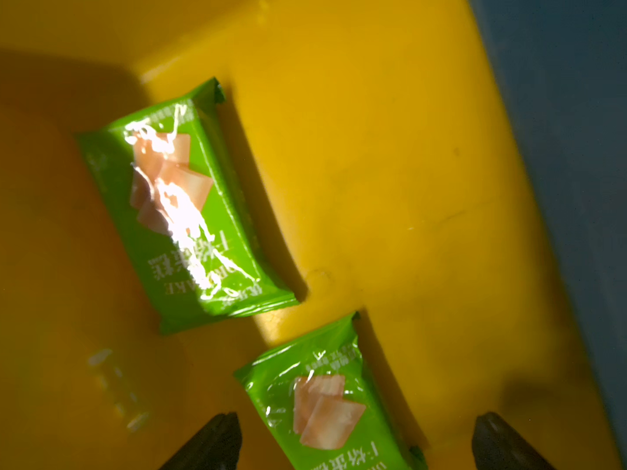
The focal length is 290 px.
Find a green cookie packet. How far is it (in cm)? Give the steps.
Pixel: (156, 157)
Edge pixels: (121, 239), (242, 195)
Apparent size = √((242 - 121)² + (239 - 195)²) = 129 px
Physical size ≈ 5.1 cm
Distance = focal length × physical size / apparent size = 290 × 5.1 / 129 = 11.5 cm
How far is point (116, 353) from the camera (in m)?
0.11
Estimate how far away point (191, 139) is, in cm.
10.4
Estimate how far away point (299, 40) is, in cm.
10.8
